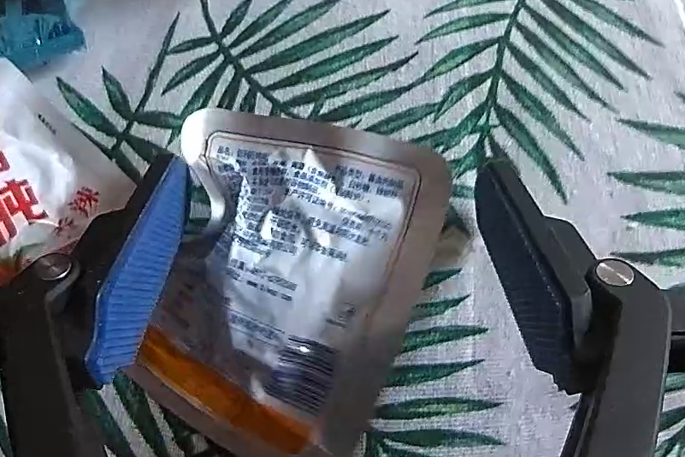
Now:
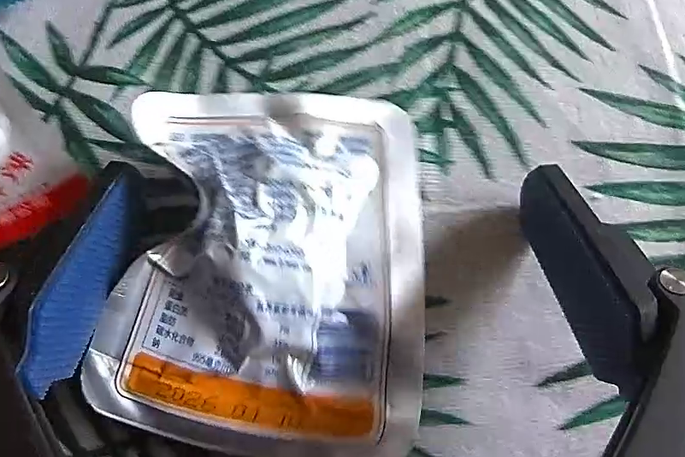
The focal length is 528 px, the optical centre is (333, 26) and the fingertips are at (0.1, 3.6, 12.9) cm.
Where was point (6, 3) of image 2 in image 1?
[62, 52]
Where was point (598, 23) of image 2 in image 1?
[634, 52]
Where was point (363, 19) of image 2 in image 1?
[407, 59]
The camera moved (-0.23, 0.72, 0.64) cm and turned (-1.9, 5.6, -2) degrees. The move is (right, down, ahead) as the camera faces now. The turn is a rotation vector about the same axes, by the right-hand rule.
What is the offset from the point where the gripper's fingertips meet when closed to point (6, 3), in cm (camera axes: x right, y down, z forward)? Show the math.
Same point in image 1: (62, 52)
Lens distortion: too large to triangulate
Depth by eye ≈ 14.7 cm
Right of the camera ≈ -10.6 cm
Down from the camera ≈ -0.7 cm
From the fingertips = (right, down, depth) - fingertips = (-10.6, -0.7, 14.7) - (0.1, 3.6, 12.9) = (-10.7, -4.3, 1.8) cm
Between the fingers? no
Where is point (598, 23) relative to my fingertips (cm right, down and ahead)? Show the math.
Same point in image 1: (634, 52)
Lens distortion: too large to triangulate
Depth by eye ≈ 14.9 cm
Right of the camera ≈ 8.2 cm
Down from the camera ≈ -0.1 cm
From the fingertips = (right, down, depth) - fingertips = (8.2, -0.1, 14.9) - (0.1, 3.6, 12.9) = (8.1, -3.7, 2.0) cm
Between the fingers? no
